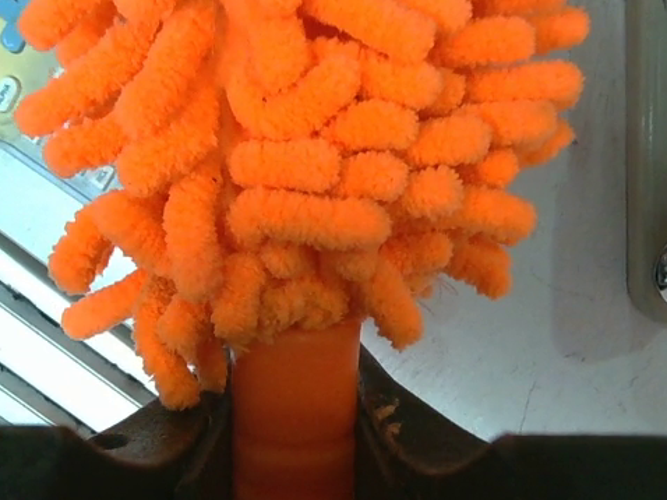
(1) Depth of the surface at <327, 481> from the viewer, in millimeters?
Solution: 96 mm
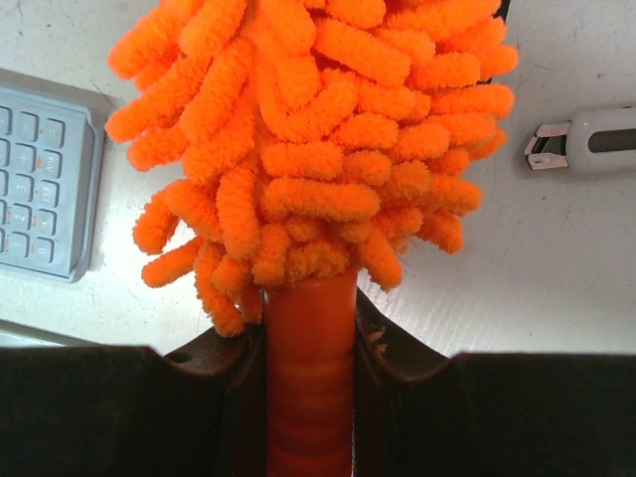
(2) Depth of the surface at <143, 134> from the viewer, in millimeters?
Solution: 84 mm
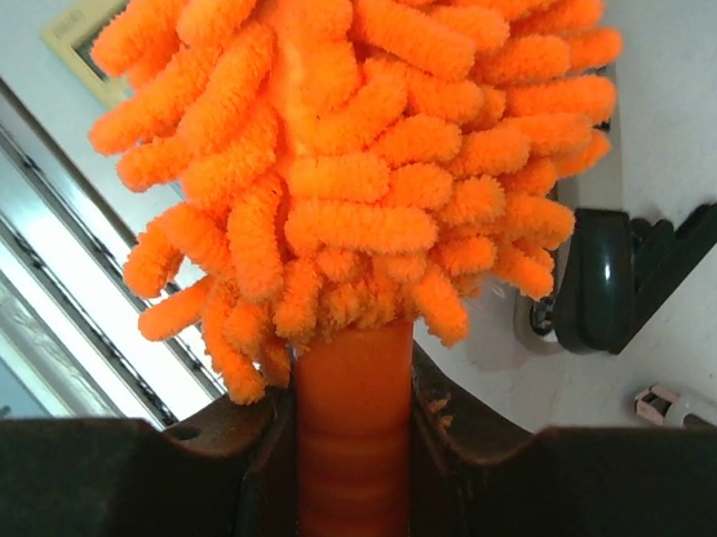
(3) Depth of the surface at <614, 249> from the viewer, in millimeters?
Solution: 225 mm
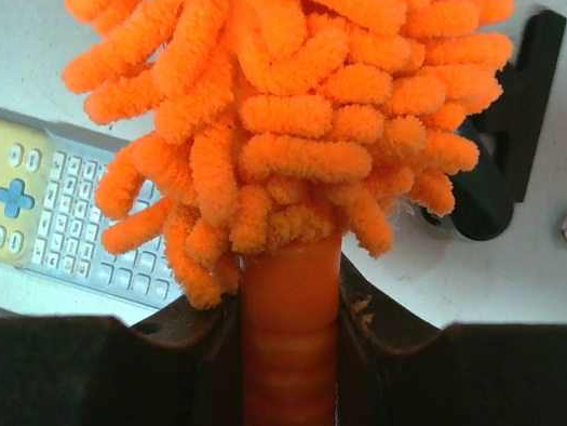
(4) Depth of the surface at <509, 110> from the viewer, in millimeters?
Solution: 214 mm
